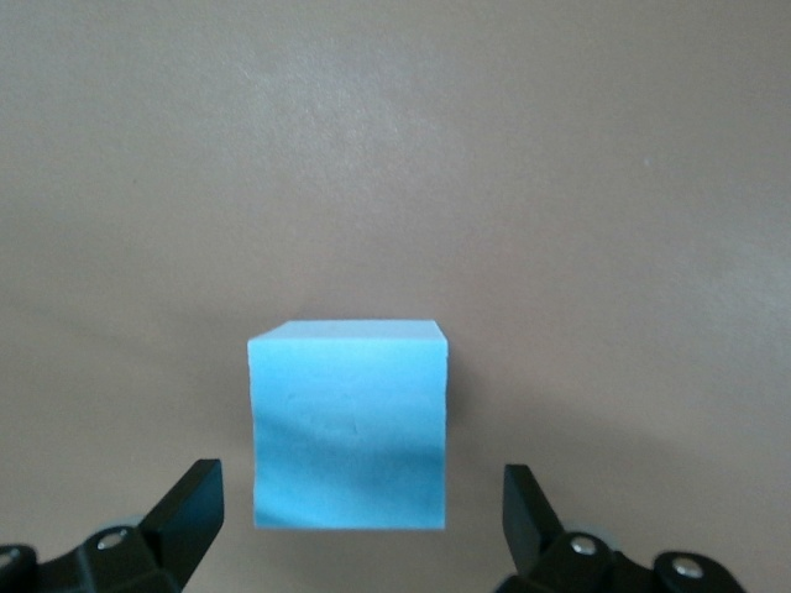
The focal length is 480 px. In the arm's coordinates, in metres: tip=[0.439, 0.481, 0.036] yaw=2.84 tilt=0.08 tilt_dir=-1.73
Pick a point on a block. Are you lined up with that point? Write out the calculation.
Block: pixel (347, 423)
Spot straight below the gripper: (367, 472)
Gap right in the image: about -0.004 m
Gap up in the image: about 0.022 m
Image right, in the arm's axes = (cos(yaw), sin(yaw)) = (cos(2.84), sin(2.84)) = (-0.955, 0.297)
Image up, in the arm's axes = (-sin(yaw), cos(yaw)) = (-0.297, -0.955)
Move = gap right * image right + gap up * image up = -0.004 * (-0.955, 0.297) + 0.022 * (-0.297, -0.955) = (-0.003, -0.022) m
New position = tip + move = (0.439, 0.481) + (-0.003, -0.022) = (0.436, 0.459) m
Length of the move = sqrt((-0.003)^2 + (-0.022)^2) = 0.022 m
Lined up (within 0.02 m)? 0.022 >= 0.02, so no
